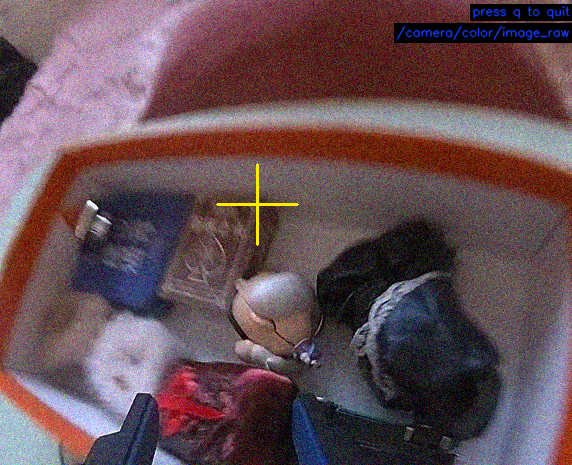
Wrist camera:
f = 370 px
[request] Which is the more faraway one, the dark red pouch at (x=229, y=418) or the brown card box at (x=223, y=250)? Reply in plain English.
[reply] Of the pair the dark red pouch at (x=229, y=418) and the brown card box at (x=223, y=250), the one farther out is the brown card box.
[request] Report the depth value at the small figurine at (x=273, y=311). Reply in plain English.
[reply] From where the picture was taken, the small figurine at (x=273, y=311) is about 5 inches away.
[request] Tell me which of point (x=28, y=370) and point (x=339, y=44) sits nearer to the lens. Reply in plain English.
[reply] Of point (x=28, y=370) and point (x=339, y=44), the camera is closer to point (x=28, y=370).
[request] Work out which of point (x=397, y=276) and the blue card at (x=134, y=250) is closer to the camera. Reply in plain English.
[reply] Looking at point (x=397, y=276) and the blue card at (x=134, y=250), the camera sits closer to point (x=397, y=276).
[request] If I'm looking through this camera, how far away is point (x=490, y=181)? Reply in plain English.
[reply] From the viewpoint of this photo, point (x=490, y=181) is 5 inches away.
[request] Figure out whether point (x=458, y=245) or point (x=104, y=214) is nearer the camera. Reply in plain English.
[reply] Comparing point (x=104, y=214) with point (x=458, y=245), the nearer to the camera is point (x=458, y=245).
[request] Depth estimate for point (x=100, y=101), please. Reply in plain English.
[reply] The distance from the camera to point (x=100, y=101) is 26 inches.
